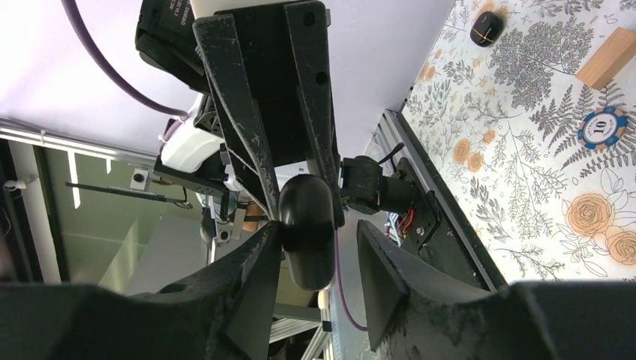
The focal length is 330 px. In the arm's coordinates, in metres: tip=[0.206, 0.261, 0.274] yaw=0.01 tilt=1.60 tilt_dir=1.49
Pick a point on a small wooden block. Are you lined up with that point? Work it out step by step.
Small wooden block: pixel (615, 52)
Spot straight below the gripper: right of the picture
Offset right in the picture: about 0.080 m (measured parallel to the ground, though from here the point appears left of the landing spot)
Offset up in the picture: about 0.196 m
Picture right, in the arm's axes = (cos(yaw), sin(yaw)) = (cos(0.01), sin(0.01)) = (1.000, 0.010)
Picture up, in the arm's axes = (-sin(yaw), cos(yaw)) = (-0.010, 1.000)
Move = offset right * picture right + offset up * picture up = 0.080 * (1.000, 0.010) + 0.196 * (-0.010, 1.000) = (0.078, 0.197) m
Goal = tip + move = (0.206, 0.261) + (0.078, 0.197) = (0.284, 0.458) m
Distance to move = sqrt(0.078^2 + 0.197^2) = 0.212 m
Lined up (within 0.02 m)? 0.212 >= 0.02, so no
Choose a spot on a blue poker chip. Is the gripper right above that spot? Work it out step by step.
Blue poker chip: pixel (604, 125)
Spot straight below the gripper: right of the picture
Offset right in the picture: about 0.032 m (measured parallel to the ground, though from here the point appears left of the landing spot)
Offset up in the picture: about 0.154 m
Picture right, in the arm's axes = (cos(yaw), sin(yaw)) = (cos(0.01), sin(0.01)) = (1.000, 0.010)
Picture up, in the arm's axes = (-sin(yaw), cos(yaw)) = (-0.010, 1.000)
Move = offset right * picture right + offset up * picture up = 0.032 * (1.000, 0.010) + 0.154 * (-0.010, 1.000) = (0.030, 0.154) m
Goal = tip + move = (0.206, 0.261) + (0.030, 0.154) = (0.236, 0.415) m
Distance to move = sqrt(0.030^2 + 0.154^2) = 0.157 m
Lined up (within 0.02 m)? 0.157 >= 0.02, so no
